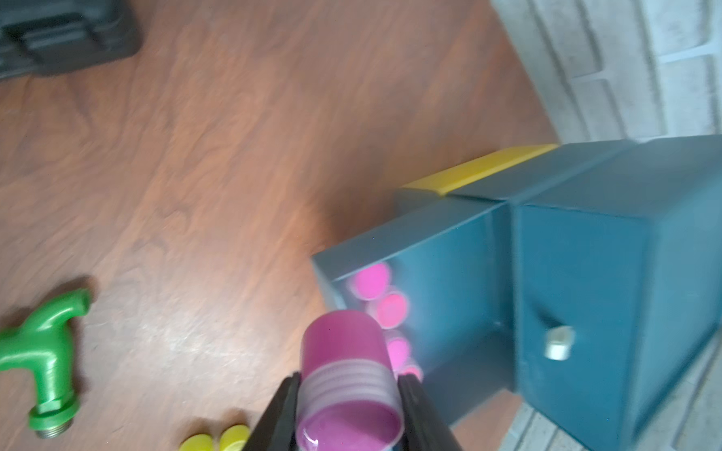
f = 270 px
Q1. More than 20 centimeters between the camera and point column 601, row 66? Write 1 for yes and 0 for no.
A1. 1

Q2. Is point column 161, row 95 less than 30 centimeters out from the lens? Write 1 for yes and 0 for no.
A2. 1

Q3. How far is point column 144, row 25 from point column 561, row 386 in centimetres? A rough figure will do.
A3. 41

Q4. Work out whether point column 531, row 190 or point column 623, row 337 is the more distant one.
A4. point column 531, row 190

Q5. How far off is point column 601, row 66 from point column 623, row 337 in centimetres? A rough figure will do.
A5. 38

